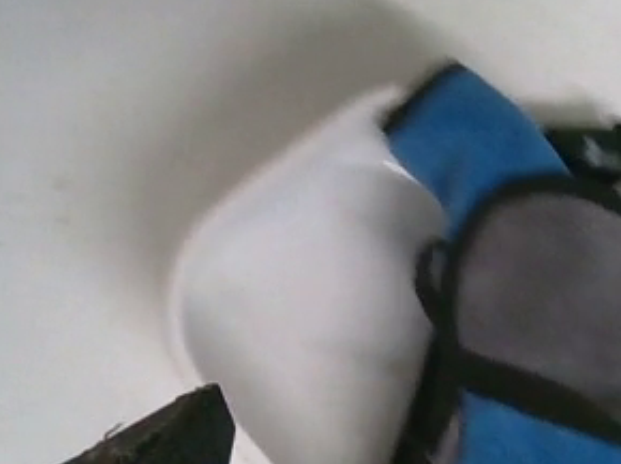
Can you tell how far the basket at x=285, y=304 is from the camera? 37.4cm
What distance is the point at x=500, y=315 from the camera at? 34.9cm
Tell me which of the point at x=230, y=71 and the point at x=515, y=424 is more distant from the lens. The point at x=230, y=71
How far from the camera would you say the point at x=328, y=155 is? 37.3cm
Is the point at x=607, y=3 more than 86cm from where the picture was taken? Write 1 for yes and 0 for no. 0
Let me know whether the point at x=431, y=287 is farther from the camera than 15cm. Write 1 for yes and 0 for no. 1
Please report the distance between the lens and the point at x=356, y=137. 34.9cm
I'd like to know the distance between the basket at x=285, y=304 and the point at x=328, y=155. 6.9cm
